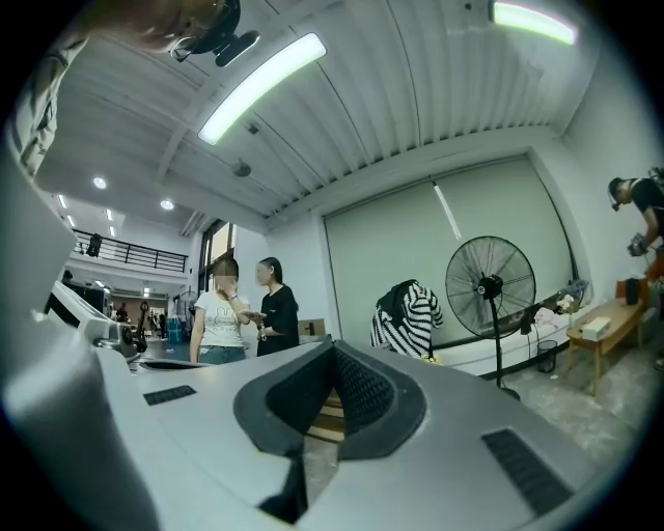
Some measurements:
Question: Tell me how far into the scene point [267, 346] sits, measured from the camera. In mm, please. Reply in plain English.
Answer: The distance from the camera to point [267, 346] is 863mm.

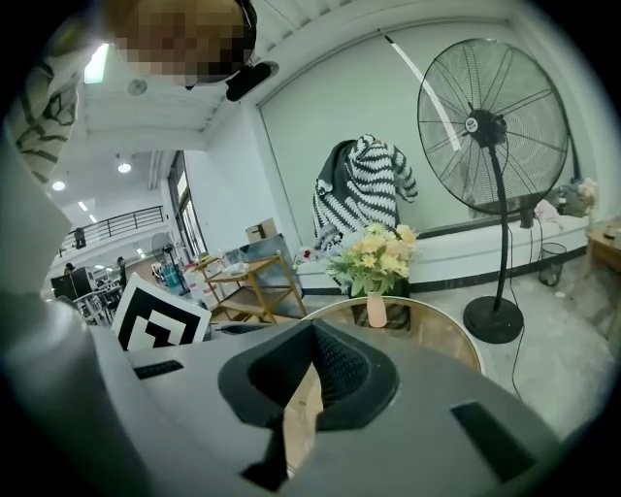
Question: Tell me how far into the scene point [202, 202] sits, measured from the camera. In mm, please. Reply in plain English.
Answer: The distance from the camera to point [202, 202] is 2369mm.

